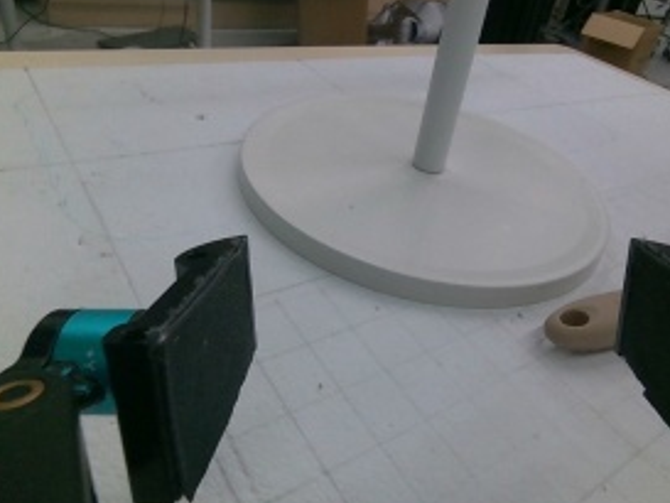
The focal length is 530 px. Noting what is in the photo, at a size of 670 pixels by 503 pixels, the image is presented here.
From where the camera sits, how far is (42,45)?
211.7 cm

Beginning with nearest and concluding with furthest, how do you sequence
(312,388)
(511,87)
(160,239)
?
(312,388) < (160,239) < (511,87)

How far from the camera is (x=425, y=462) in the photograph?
0.547ft

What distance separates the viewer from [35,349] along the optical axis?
0.080 m

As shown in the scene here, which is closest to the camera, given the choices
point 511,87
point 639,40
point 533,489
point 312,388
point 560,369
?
point 533,489

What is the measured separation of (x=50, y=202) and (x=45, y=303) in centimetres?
6.9

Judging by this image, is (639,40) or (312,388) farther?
(639,40)

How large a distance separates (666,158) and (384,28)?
2336 mm

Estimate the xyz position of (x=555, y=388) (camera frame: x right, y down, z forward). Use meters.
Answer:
(0.084, 0.053, 0.197)

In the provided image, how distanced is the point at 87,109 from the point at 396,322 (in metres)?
0.237

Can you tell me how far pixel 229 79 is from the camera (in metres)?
0.400

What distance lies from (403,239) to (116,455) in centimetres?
14.4

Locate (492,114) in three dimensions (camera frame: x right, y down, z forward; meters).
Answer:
(0.130, -0.114, 0.429)

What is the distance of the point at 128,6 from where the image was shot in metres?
2.306

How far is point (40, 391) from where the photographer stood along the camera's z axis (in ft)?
0.218

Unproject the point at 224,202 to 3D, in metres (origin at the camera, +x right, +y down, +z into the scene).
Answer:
(-0.054, -0.024, 0.270)

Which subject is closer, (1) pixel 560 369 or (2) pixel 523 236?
(1) pixel 560 369

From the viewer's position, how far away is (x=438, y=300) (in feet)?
0.743

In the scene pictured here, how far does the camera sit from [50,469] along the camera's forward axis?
54 mm

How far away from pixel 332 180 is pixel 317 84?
0.561ft

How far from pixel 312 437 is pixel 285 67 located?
344 millimetres

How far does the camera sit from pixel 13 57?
37.7 centimetres

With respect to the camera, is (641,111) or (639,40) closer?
(641,111)
